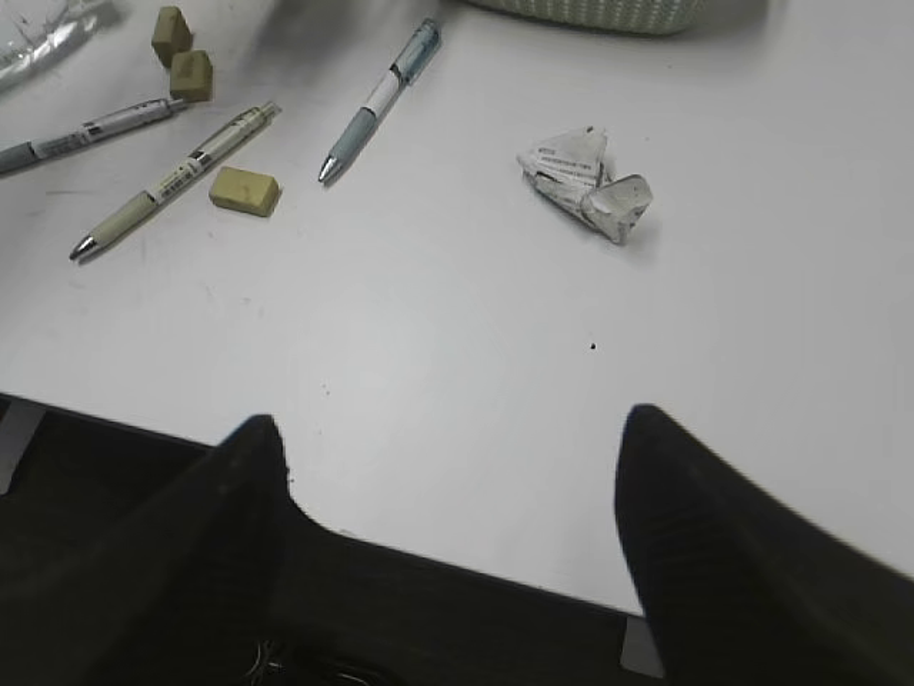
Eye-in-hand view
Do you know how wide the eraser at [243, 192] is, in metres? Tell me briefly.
To grasp the eraser at [243, 192], the gripper must open about 0.022 m.
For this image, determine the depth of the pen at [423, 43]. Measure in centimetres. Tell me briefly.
The camera is separated from the pen at [423, 43] by 44.0 cm.
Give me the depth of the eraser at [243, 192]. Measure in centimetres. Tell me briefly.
In camera coordinates, the eraser at [243, 192] has a depth of 39.1 cm.
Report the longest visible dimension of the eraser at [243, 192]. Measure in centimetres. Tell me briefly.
Taking its longest dimension, the eraser at [243, 192] measures about 3.6 cm.
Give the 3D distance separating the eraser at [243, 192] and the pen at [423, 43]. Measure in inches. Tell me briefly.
A string stretched from the eraser at [243, 192] to the pen at [423, 43] would measure 5.9 in.
